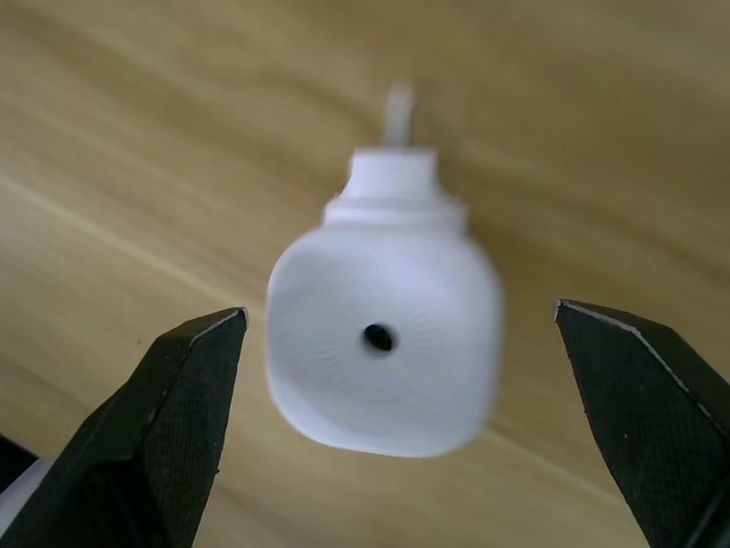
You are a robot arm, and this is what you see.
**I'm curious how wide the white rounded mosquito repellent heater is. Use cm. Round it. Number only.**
4

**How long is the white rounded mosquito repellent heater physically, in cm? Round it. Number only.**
7

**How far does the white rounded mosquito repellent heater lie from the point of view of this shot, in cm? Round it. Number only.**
9

